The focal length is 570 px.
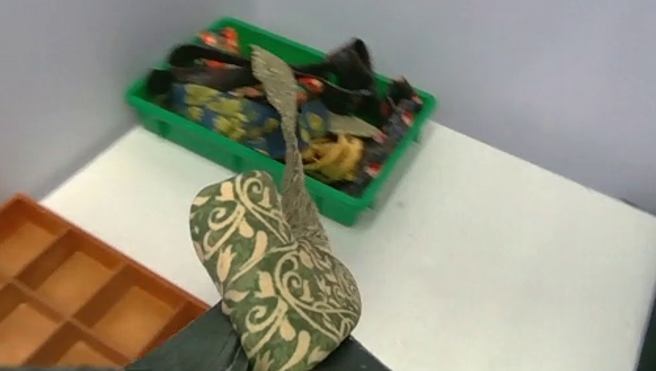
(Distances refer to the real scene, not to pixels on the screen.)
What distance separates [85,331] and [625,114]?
71.9 cm

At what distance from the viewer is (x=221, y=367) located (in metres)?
0.077

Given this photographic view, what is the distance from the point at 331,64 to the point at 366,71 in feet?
0.177

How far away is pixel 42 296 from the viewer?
0.572 metres

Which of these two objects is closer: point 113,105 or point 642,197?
point 113,105

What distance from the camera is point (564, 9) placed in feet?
2.416

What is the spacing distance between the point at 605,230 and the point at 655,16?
0.873 feet

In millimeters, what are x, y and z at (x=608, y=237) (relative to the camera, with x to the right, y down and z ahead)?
(360, 68, 746)

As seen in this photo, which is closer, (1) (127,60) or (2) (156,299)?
(2) (156,299)

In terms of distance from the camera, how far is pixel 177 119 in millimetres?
739

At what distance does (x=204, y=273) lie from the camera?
65.5 centimetres

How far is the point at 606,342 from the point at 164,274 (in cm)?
50.7

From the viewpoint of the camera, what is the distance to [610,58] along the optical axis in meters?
0.744

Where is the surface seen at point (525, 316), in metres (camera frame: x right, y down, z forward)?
(0.225, 0.151, 0.655)

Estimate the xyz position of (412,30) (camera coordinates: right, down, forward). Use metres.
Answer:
(0.124, -0.229, 0.861)

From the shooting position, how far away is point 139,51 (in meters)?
0.765

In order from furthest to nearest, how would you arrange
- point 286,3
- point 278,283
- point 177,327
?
point 286,3 > point 177,327 > point 278,283

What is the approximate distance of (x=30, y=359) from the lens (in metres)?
0.525

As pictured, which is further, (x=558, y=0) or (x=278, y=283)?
(x=558, y=0)

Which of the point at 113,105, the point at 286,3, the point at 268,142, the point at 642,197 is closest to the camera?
the point at 268,142

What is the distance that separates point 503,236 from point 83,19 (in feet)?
1.890

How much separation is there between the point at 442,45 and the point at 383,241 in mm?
324

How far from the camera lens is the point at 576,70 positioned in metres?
0.774
